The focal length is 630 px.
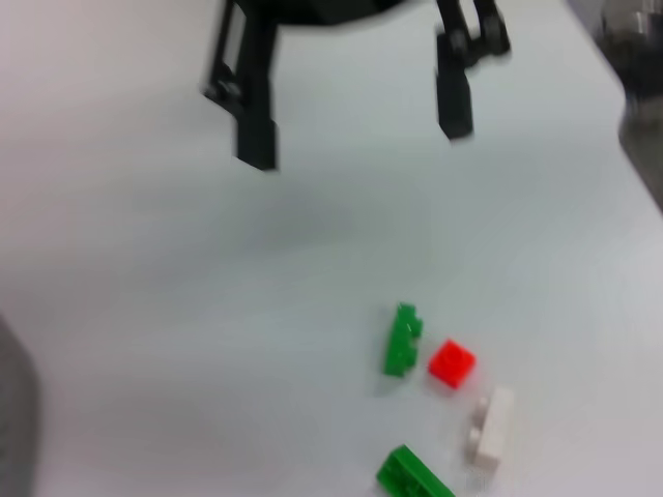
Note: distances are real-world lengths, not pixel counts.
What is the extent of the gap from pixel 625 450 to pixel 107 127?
338 mm

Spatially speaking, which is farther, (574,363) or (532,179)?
(532,179)

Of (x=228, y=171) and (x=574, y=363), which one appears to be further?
(x=228, y=171)

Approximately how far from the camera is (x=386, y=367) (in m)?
0.28

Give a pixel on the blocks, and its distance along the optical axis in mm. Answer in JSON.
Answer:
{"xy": [401, 339], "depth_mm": 284}

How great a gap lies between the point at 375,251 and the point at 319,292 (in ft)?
0.13

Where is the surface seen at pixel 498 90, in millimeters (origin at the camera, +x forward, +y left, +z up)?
(405, -111, 103)

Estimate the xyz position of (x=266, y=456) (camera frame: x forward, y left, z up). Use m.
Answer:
(0.268, 0.025, -0.086)

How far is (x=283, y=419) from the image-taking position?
278 mm

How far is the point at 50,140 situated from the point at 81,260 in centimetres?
10.5

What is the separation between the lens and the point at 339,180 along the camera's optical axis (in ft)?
1.20

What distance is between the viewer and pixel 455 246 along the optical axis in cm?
33.0

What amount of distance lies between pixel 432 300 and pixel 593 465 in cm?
9.9

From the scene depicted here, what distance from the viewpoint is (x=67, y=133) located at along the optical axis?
402 millimetres

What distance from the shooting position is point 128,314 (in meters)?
0.32

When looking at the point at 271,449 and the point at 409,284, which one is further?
the point at 409,284

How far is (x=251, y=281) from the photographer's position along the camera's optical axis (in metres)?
0.32

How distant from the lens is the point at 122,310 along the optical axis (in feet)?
1.04
